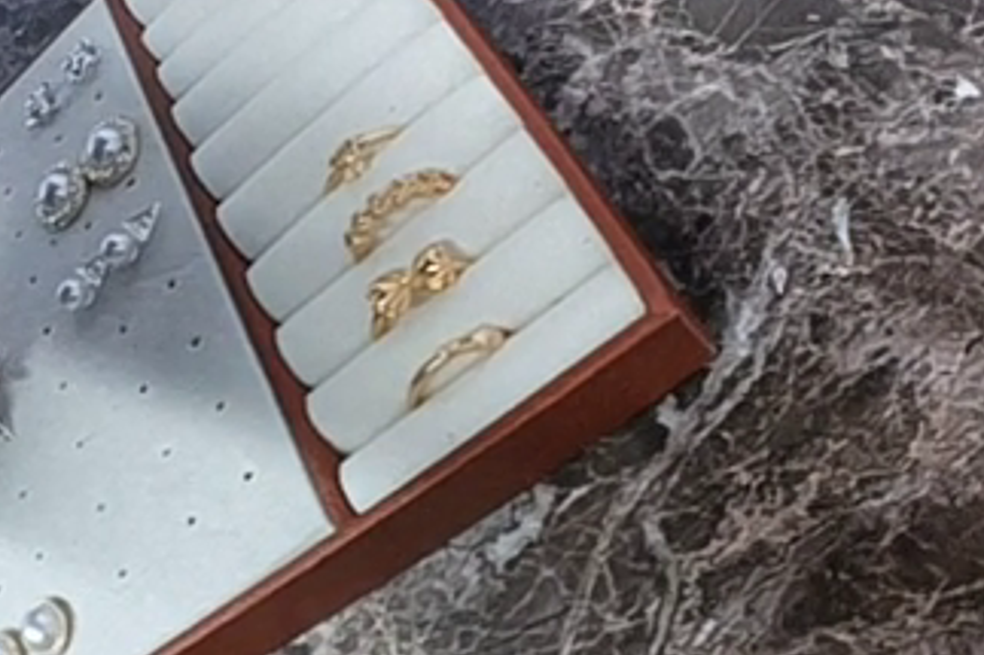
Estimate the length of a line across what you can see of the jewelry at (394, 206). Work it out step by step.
True size ≈ 2.0 cm
Endpoints: (346, 246), (438, 171)
Apparent size = √((438 - 346)² + (246 - 171)²) = 119 px
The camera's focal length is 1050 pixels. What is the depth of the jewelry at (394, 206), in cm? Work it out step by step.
Depth = focal length · true size / apparent size = 1050 · 2.0 / 119 = 17.6 cm
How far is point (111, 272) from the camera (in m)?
0.205
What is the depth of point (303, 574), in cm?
16.2
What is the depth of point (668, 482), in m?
0.156
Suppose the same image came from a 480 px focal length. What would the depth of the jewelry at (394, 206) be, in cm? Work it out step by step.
Depth = focal length · true size / apparent size = 480 · 2.0 / 119 = 8.1 cm
